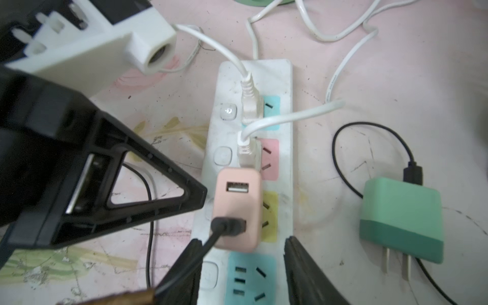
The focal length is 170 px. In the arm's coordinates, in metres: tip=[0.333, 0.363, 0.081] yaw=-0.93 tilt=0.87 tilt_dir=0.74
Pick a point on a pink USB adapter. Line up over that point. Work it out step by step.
Pink USB adapter: at (237, 208)
Spot straight below the gripper: (242, 248)
Offset right in the image: about -0.001 m
Offset up in the image: about 0.018 m
Image right, in the arm's axes = (cos(yaw), sin(yaw)) = (cos(-0.93), sin(-0.93)) = (0.598, -0.802)
Image up, in the arm's axes = (-sin(yaw), cos(yaw)) = (0.802, 0.598)
Move = offset right * image right + offset up * image up = -0.001 * (0.598, -0.802) + 0.018 * (0.802, 0.598) = (0.014, 0.012) m
New position = tip + move = (0.333, 0.363) + (0.014, 0.012) = (0.347, 0.375) m
Length of the move = sqrt(0.014^2 + 0.012^2) = 0.018 m
Lined up before the move (within 0.02 m)? 0.018 < 0.02, so yes
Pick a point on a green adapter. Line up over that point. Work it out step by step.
Green adapter: at (401, 221)
Spot straight below the gripper: (242, 248)
Offset right in the image: about 0.107 m
Offset up in the image: about 0.015 m
Image right, in the arm's axes = (cos(yaw), sin(yaw)) = (cos(-0.93), sin(-0.93)) = (0.598, -0.802)
Image up, in the arm's axes = (-sin(yaw), cos(yaw)) = (0.802, 0.598)
Move = offset right * image right + offset up * image up = 0.107 * (0.598, -0.802) + 0.015 * (0.802, 0.598) = (0.076, -0.077) m
New position = tip + move = (0.333, 0.363) + (0.076, -0.077) = (0.409, 0.286) m
Length of the move = sqrt(0.076^2 + (-0.077)^2) = 0.108 m
Lined up before the move (within 0.02 m)? 0.108 >= 0.02, so no
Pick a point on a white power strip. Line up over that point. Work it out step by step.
White power strip: at (287, 158)
Spot straight below the gripper: (242, 248)
Offset right in the image: about 0.033 m
Offset up in the image: about 0.060 m
Image right, in the arm's axes = (cos(yaw), sin(yaw)) = (cos(-0.93), sin(-0.93)) = (0.598, -0.802)
Image up, in the arm's axes = (-sin(yaw), cos(yaw)) = (0.802, 0.598)
Move = offset right * image right + offset up * image up = 0.033 * (0.598, -0.802) + 0.060 * (0.802, 0.598) = (0.068, 0.009) m
New position = tip + move = (0.333, 0.363) + (0.068, 0.009) = (0.401, 0.372) m
Length of the move = sqrt(0.068^2 + 0.009^2) = 0.069 m
Lined up before the move (within 0.02 m)? 0.069 >= 0.02, so no
